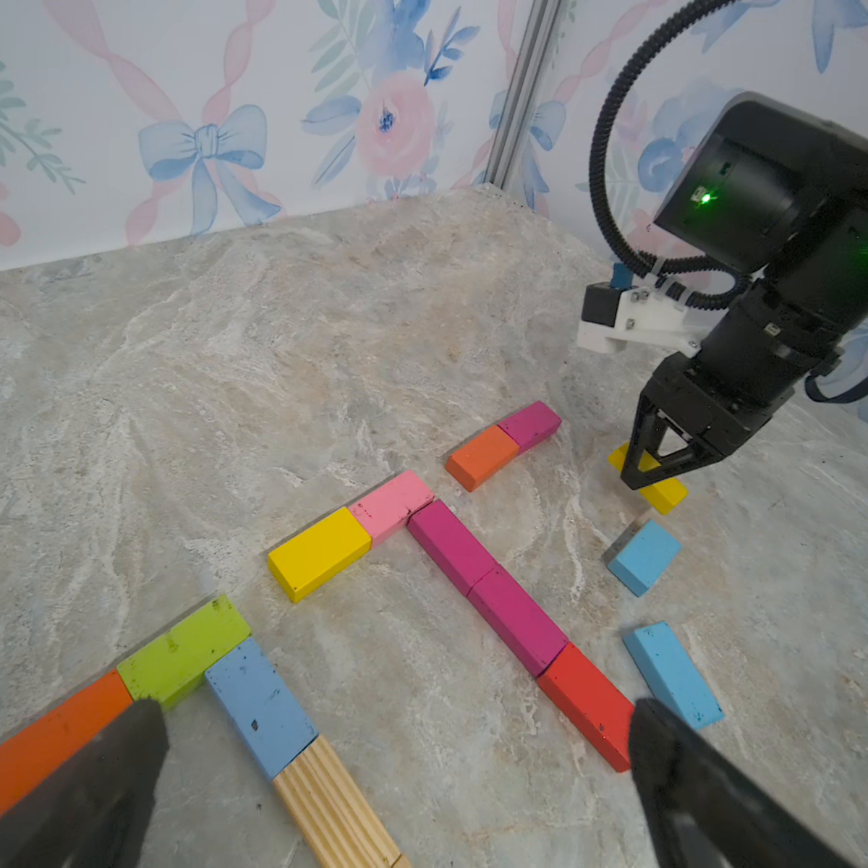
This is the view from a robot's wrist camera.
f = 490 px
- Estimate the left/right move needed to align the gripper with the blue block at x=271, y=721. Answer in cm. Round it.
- Best guess: 6 centimeters to the left.
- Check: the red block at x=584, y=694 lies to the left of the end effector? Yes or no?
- no
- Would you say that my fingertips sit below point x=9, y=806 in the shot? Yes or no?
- No.
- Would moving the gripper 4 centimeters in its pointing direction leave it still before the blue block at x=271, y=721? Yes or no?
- yes
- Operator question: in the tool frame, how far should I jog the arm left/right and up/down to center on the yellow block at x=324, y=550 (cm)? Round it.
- Move the gripper 5 centimeters to the left and 11 centimeters down.
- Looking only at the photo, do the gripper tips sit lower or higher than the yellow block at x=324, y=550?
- The gripper tips are lower in the photo.
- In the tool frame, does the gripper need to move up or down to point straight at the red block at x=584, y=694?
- To aim directly at the red block at x=584, y=694, the end effector must shift, in its own frame, down.
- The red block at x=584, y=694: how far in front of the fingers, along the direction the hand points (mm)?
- Something like 125 millimeters.
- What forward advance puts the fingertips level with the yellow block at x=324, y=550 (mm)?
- About 183 millimeters.
